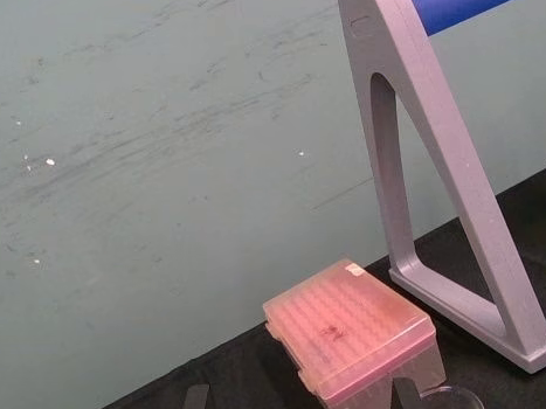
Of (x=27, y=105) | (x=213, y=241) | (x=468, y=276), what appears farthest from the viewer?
(x=213, y=241)

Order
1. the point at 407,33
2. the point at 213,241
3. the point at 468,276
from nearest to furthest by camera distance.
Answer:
the point at 407,33
the point at 468,276
the point at 213,241

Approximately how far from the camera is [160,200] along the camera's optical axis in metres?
0.67

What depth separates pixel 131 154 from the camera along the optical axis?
64.4 centimetres

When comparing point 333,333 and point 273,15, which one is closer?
point 333,333

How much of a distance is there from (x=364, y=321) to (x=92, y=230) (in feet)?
1.57

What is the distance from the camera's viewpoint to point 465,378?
0.29 meters

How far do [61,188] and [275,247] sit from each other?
0.32 meters

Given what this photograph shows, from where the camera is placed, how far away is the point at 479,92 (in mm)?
768

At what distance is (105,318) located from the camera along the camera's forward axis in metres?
0.70

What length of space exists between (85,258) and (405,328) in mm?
523

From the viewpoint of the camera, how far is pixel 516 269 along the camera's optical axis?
0.26 meters

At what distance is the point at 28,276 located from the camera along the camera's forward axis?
650 millimetres

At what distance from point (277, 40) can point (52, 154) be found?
342 mm

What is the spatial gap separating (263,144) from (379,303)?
0.43 metres

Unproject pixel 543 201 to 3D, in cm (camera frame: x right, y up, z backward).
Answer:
(24.4, 0.3, -41.1)

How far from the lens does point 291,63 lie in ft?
2.21

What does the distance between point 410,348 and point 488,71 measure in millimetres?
639

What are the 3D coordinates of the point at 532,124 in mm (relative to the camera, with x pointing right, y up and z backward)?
(466, 144, -821)

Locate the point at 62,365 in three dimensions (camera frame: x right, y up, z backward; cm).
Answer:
(-32.0, -24.5, -70.1)

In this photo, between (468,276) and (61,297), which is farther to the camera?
(61,297)

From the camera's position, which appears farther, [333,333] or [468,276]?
[468,276]

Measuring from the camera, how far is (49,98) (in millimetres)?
600
